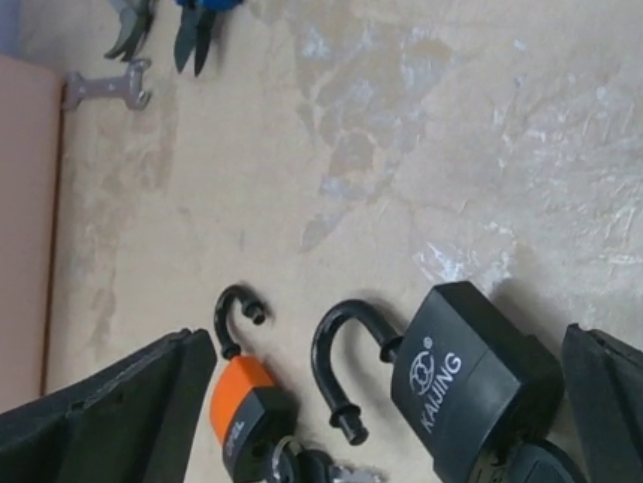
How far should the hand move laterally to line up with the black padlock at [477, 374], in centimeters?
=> Close to 2.6 centimeters right.
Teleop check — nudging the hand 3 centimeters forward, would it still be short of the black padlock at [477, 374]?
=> No.
